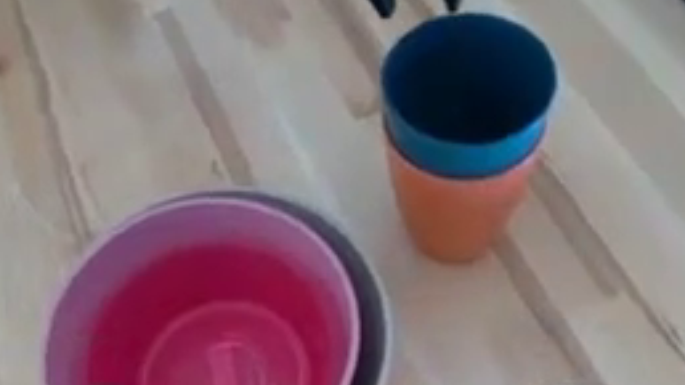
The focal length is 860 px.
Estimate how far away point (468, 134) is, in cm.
44.8
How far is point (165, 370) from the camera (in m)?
0.460
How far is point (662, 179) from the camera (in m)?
0.497
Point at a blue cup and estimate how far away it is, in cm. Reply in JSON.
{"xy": [471, 91], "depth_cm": 43.1}
